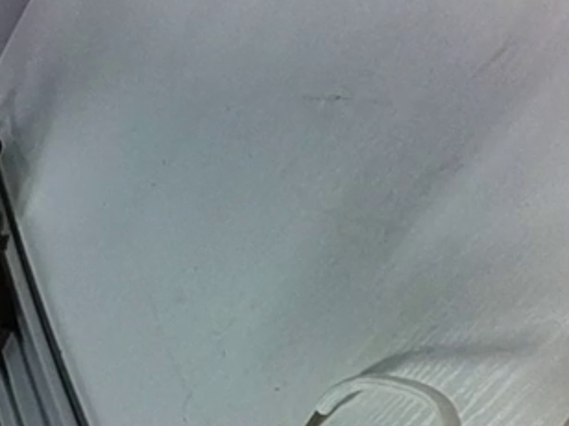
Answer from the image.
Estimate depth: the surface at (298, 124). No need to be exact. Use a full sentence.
Looking through the camera, the surface at (298, 124) is about 10 inches away.
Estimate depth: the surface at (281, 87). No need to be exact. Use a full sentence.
Looking through the camera, the surface at (281, 87) is about 10 inches away.
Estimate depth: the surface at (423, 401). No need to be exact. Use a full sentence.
Looking through the camera, the surface at (423, 401) is about 8 inches away.
